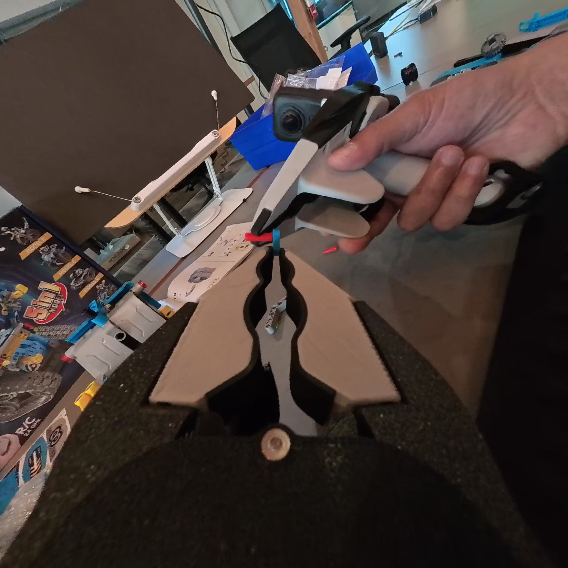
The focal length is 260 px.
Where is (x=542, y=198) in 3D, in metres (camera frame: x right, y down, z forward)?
(0.177, -0.059, 0.180)

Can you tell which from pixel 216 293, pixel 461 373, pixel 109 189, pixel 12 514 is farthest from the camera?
pixel 109 189

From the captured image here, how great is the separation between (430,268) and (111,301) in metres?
0.26

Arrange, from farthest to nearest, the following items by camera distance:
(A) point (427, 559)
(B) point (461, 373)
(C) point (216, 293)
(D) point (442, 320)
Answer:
(D) point (442, 320), (B) point (461, 373), (C) point (216, 293), (A) point (427, 559)

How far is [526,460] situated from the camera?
11.0cm

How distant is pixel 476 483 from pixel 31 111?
0.63m

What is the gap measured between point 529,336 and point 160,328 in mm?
174

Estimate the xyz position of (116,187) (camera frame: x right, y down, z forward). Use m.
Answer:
(-0.285, -0.164, 0.430)

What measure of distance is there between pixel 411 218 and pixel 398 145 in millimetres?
48

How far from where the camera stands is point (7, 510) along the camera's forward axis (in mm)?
241

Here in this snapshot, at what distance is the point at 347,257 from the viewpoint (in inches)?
10.76

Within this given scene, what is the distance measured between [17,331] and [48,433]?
14.4cm

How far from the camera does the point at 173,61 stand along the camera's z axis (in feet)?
1.51

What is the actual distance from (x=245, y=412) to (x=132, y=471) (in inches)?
6.32

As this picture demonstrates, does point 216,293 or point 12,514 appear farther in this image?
point 12,514

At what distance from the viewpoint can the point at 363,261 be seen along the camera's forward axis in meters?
0.26

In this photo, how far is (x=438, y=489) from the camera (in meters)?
0.05

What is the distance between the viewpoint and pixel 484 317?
0.557ft

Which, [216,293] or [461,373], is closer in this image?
[216,293]

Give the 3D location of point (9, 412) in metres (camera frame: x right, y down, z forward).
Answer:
(-0.376, 0.174, 0.354)

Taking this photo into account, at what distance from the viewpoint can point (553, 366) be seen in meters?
0.12

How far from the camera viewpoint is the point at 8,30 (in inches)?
98.80

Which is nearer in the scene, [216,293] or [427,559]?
[427,559]
